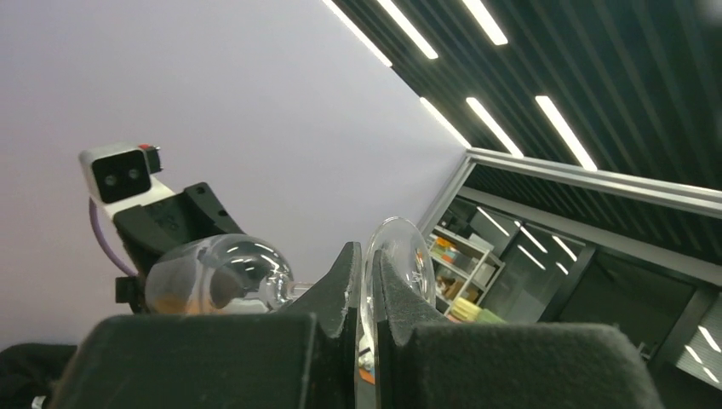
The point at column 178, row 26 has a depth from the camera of 63.7 centimetres.
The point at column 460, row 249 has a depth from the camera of 466.2 centimetres.
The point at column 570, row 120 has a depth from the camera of 263.0 centimetres.
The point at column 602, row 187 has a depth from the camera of 68.0 centimetres.
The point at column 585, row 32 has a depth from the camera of 187.9 centimetres.
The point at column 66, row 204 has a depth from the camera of 63.3 centimetres.
